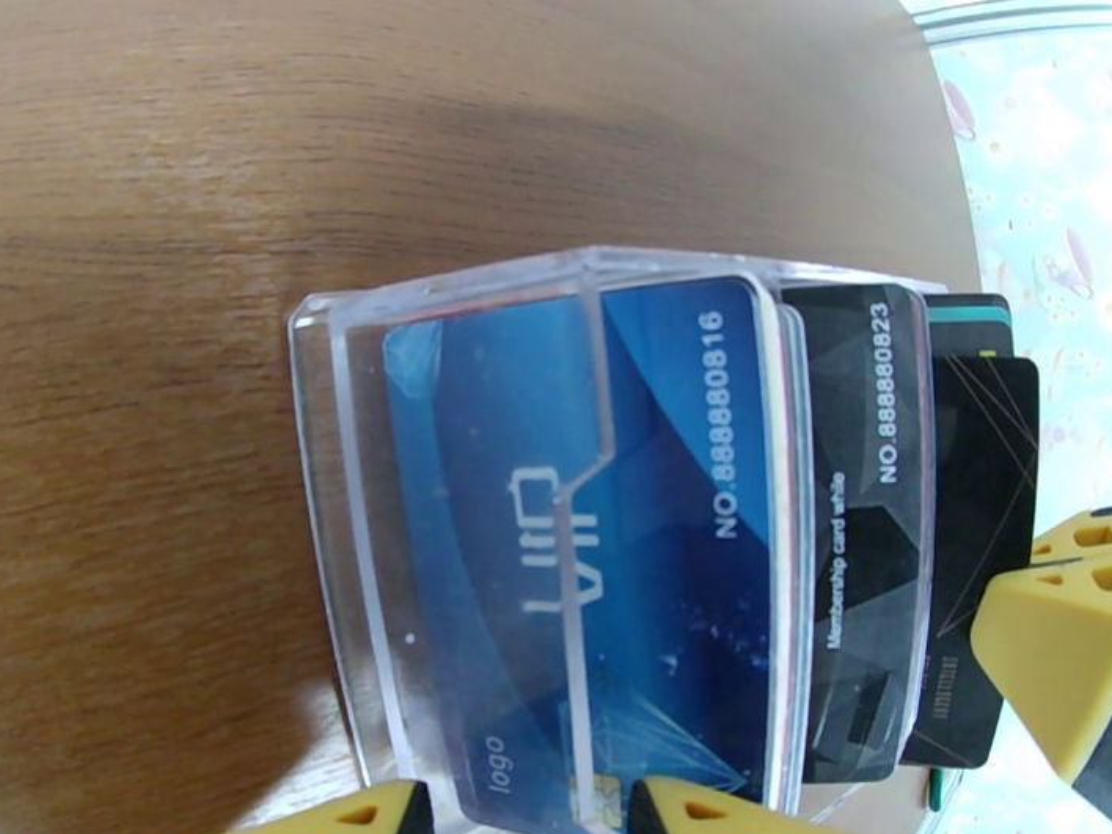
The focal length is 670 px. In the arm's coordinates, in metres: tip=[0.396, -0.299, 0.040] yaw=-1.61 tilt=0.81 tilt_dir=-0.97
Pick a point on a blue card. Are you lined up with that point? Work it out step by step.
Blue card: at (492, 387)
Going straight down, the gripper lands at: (557, 794)
Error right in the image ≈ -0.011 m
Error up in the image ≈ 0.059 m
Image right, in the arm's axes = (cos(yaw), sin(yaw)) = (cos(-1.61), sin(-1.61)) = (-0.039, -0.999)
Image up, in the arm's axes = (-sin(yaw), cos(yaw)) = (0.999, -0.039)
Move = error right × image right + error up × image up = -0.011 × (-0.039, -0.999) + 0.059 × (0.999, -0.039) = (0.059, 0.009) m
Target = tip + move = (0.396, -0.299) + (0.059, 0.009) = (0.455, -0.290) m
Distance to move = √(0.059² + 0.009²) = 0.060 m
Lined up (within 0.02 m)? 0.060 ≥ 0.02, so no
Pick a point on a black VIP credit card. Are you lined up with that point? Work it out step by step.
Black VIP credit card: at (985, 395)
Going straight down, the gripper lands at: (557, 794)
Error right in the image ≈ 0.070 m
Error up in the image ≈ 0.062 m
Image right, in the arm's axes = (cos(yaw), sin(yaw)) = (cos(-1.61), sin(-1.61)) = (-0.039, -0.999)
Image up, in the arm's axes = (-sin(yaw), cos(yaw)) = (0.999, -0.039)
Move = error right × image right + error up × image up = 0.070 × (-0.039, -0.999) + 0.062 × (0.999, -0.039) = (0.059, -0.072) m
Target = tip + move = (0.396, -0.299) + (0.059, -0.072) = (0.455, -0.371) m
Distance to move = √(0.059² + (-0.072)²) = 0.093 m
Lined up (within 0.02 m)? 0.093 ≥ 0.02, so no
